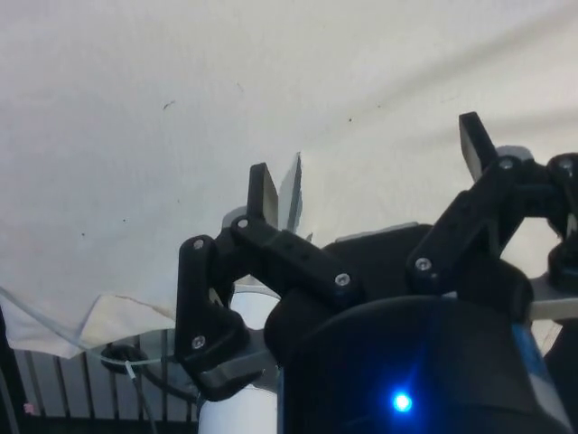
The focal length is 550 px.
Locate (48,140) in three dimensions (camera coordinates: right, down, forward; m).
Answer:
(-0.269, -0.096, 0.612)

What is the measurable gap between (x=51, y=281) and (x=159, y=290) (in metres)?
0.14

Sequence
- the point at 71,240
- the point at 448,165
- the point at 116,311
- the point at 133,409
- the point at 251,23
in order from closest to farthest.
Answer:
the point at 251,23
the point at 448,165
the point at 71,240
the point at 116,311
the point at 133,409

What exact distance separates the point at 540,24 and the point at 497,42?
0.142ft

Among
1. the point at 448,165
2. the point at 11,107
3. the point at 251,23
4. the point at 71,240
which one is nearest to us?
the point at 251,23

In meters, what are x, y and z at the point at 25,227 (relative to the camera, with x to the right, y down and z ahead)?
(-0.328, 0.000, 0.684)

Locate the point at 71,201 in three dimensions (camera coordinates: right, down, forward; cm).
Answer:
(-26.3, -3.1, 66.1)

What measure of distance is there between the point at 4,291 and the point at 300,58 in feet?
1.66

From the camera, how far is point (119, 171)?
0.64m

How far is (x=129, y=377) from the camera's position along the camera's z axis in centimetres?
87.6

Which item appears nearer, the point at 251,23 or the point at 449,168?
the point at 251,23

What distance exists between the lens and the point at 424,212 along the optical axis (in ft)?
2.25

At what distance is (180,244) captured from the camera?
2.317 feet

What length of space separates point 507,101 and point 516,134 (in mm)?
45

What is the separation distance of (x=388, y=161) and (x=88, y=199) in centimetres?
35.9

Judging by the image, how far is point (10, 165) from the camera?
630 millimetres

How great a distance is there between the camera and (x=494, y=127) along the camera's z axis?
619 mm

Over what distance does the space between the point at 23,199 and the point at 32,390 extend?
15.17 inches

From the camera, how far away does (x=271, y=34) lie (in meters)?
0.55

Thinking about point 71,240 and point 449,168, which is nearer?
point 449,168

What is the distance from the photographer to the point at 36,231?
2.255ft

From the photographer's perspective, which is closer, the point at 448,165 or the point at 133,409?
the point at 448,165

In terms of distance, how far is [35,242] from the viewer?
69.9 cm
